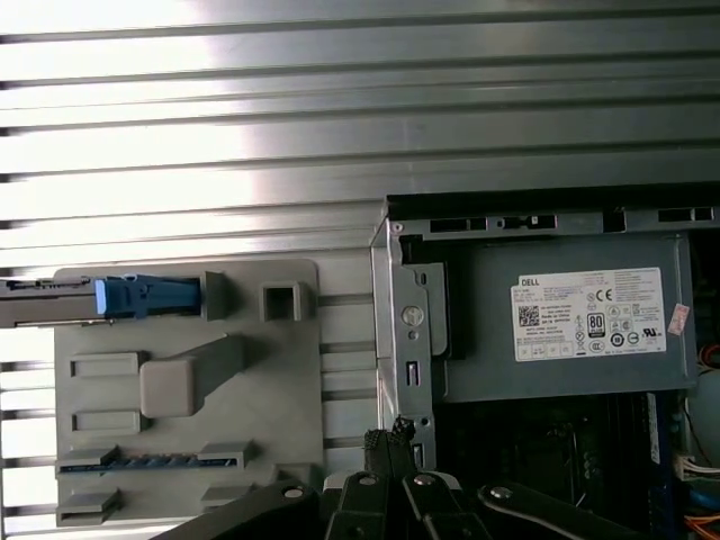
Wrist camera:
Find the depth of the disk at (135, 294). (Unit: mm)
approx. 235 millimetres

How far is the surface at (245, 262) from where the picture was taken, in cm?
approx. 37.2 centimetres

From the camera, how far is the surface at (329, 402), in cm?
approx. 37.2 centimetres

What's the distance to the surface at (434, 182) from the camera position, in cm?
approx. 38.0 centimetres

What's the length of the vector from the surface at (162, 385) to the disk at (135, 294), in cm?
approx. 5.0 centimetres

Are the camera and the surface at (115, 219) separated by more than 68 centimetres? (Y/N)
N

